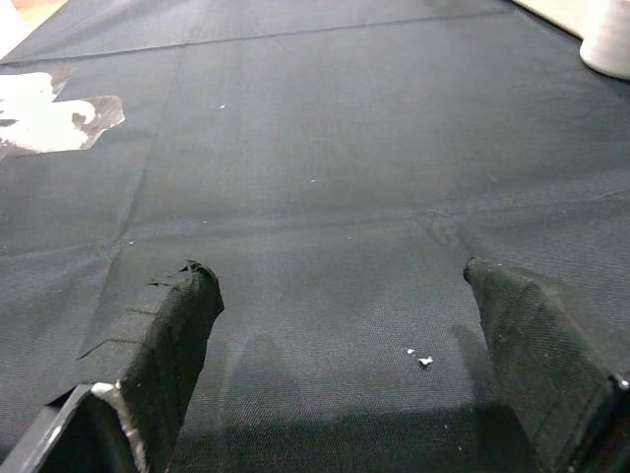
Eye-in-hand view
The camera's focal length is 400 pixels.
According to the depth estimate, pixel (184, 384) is 80 mm from the camera.
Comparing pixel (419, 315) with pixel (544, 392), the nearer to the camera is pixel (544, 392).
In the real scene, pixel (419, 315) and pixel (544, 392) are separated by 72 mm, point to point.
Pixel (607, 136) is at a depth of 200 mm.
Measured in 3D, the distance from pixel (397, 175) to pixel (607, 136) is 110 mm.
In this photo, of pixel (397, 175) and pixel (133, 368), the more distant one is pixel (397, 175).
